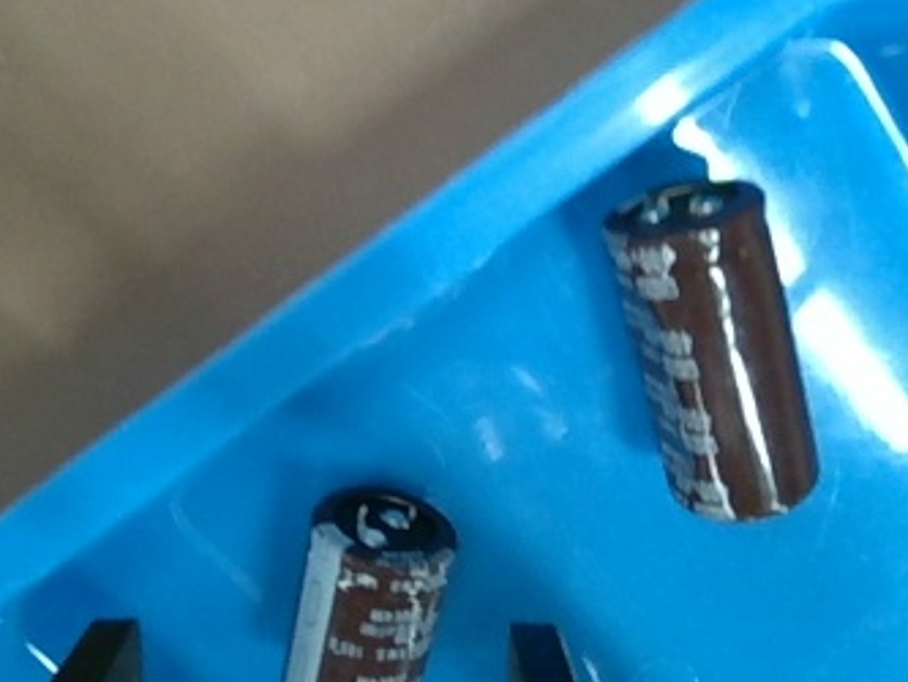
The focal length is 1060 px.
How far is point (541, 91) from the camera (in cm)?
20.5
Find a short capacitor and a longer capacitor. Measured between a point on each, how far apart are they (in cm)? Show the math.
Short capacitor: at (374, 617), depth ≈ 20.8 cm
Longer capacitor: at (713, 350), depth ≈ 19.1 cm
Gap in the image plane ≈ 8.1 cm
Depth gap = 20.8 − 19.1 = 1.7 cm
Straight-line distance = √(gap in the image plane² + depth gap²) = √(8.1² + 1.7²) = 8.3 cm
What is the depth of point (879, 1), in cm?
17.4
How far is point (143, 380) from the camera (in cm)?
22.2
